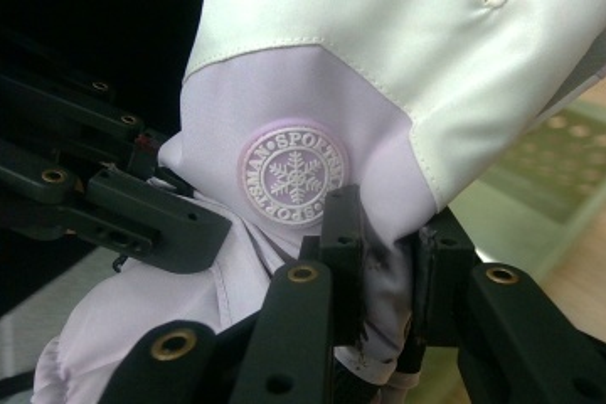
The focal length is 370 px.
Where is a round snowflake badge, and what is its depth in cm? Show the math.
Position in the image: (293, 164)
Opposite edges: (263, 212), (320, 131)
Span in the image = sqrt((320 - 263)^2 + (212 - 131)^2) = 99 px
True span ≈ 2.7 cm
Depth = focal length * true span / span in the image = 370 * 2.7 / 99 = 10.1 cm
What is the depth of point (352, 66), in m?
0.08
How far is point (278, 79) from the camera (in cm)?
8.6
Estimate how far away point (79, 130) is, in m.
0.14
